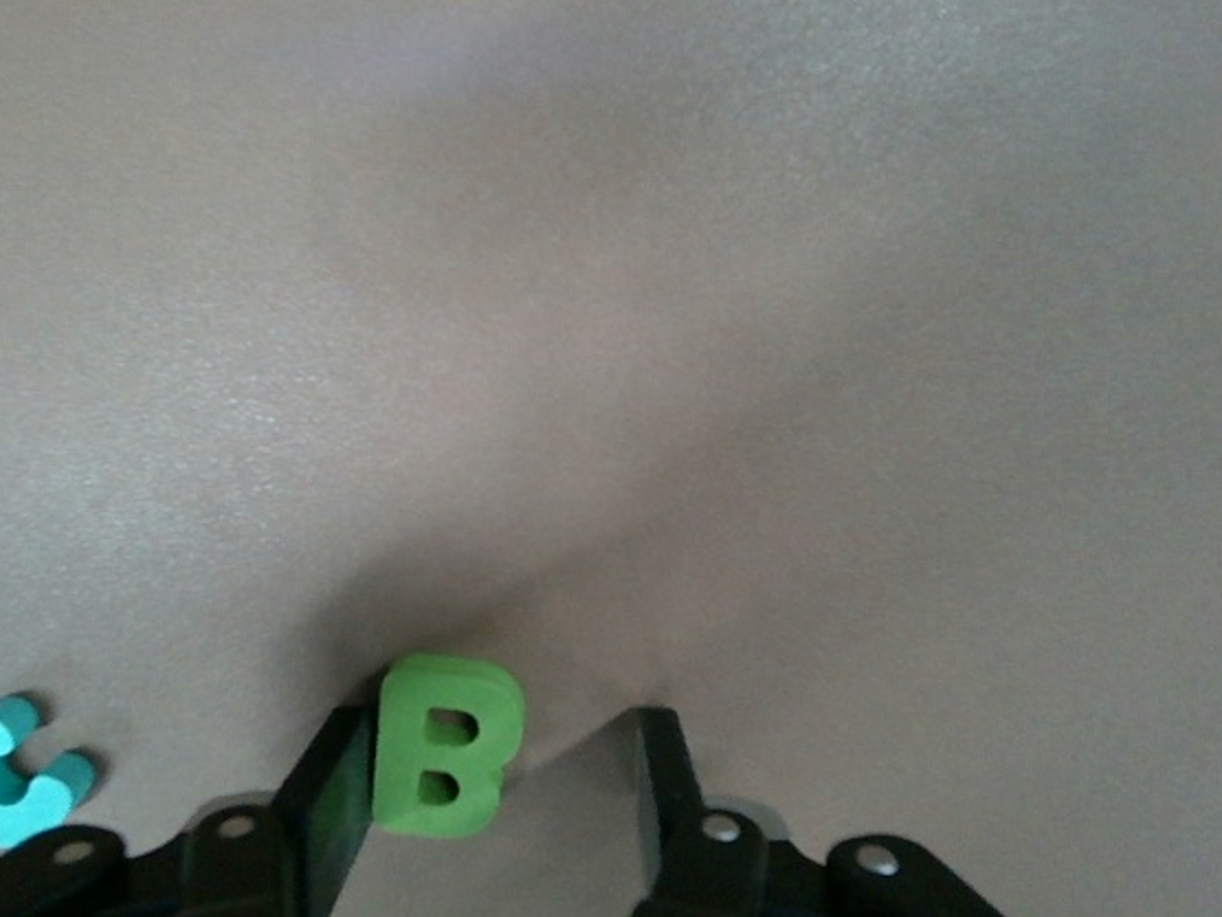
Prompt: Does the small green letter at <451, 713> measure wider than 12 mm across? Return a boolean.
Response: True

